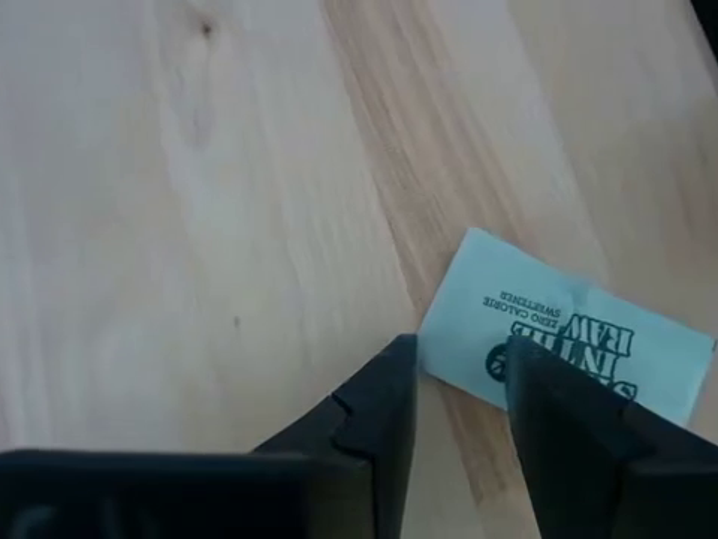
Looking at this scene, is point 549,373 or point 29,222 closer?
point 549,373

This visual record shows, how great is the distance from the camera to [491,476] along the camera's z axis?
0.295ft

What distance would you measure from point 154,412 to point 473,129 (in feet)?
0.277

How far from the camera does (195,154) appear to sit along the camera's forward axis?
0.102m

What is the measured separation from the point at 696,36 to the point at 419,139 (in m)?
0.063

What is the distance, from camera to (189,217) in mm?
101

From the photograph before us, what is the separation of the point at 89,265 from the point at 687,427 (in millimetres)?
122

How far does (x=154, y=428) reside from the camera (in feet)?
0.316

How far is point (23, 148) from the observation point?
0.347 feet

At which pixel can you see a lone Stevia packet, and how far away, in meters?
(576,337), 0.091 meters

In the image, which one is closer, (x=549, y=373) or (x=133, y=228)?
(x=549, y=373)

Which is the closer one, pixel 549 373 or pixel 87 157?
pixel 549 373

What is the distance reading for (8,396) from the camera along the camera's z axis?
10.0cm

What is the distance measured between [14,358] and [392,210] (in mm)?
80

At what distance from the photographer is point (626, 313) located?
0.297 ft

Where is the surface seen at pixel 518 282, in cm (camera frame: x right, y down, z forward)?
(3.2, 0.2, 9.3)

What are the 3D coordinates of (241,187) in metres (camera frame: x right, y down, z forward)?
(-0.023, -0.016, 0.101)

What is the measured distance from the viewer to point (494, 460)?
9.0 centimetres
